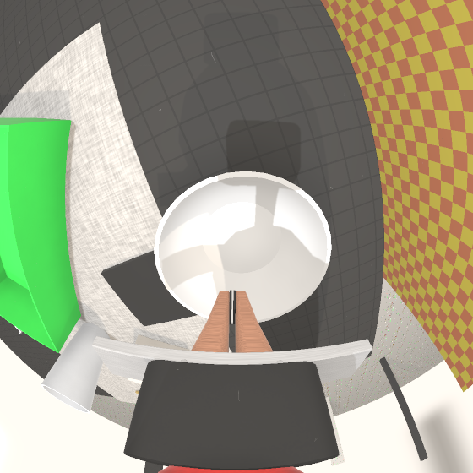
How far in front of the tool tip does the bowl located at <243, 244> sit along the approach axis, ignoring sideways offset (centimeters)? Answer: 6.4 cm
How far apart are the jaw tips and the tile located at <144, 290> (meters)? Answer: 0.118 m
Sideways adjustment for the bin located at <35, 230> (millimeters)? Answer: left: 160 mm
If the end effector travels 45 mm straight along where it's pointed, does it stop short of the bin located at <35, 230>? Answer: nope
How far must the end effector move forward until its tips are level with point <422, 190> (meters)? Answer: 0.137 m
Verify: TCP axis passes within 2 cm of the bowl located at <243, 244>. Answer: yep
